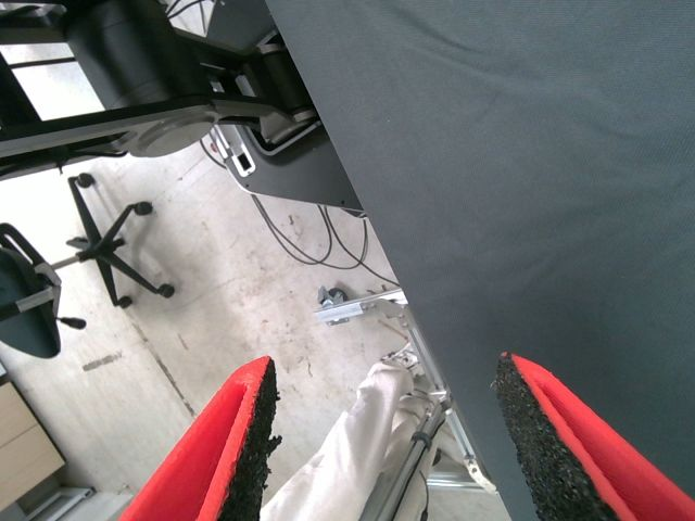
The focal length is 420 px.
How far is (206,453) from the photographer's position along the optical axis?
0.067m

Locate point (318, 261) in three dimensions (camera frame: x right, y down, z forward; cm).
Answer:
(-11.4, -2.3, 153.2)

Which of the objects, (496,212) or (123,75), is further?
(123,75)

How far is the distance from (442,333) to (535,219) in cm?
9.2

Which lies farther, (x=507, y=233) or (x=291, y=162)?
(x=291, y=162)

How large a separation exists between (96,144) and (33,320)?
4.936ft

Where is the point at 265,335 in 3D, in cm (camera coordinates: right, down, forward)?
(-36.8, 29.9, 182.7)

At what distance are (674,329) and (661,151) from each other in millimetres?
88

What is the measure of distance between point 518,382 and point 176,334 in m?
2.311

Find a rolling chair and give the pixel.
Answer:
(45, 283)

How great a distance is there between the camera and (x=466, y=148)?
0.219 metres

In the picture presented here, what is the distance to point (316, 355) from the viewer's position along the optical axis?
1.717 meters

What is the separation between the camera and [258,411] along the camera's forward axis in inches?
3.05

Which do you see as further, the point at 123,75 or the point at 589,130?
the point at 123,75

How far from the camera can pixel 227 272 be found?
5.906 ft

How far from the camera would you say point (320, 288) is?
1.530 meters

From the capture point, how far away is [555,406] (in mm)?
75

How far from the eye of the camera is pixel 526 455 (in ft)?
0.267
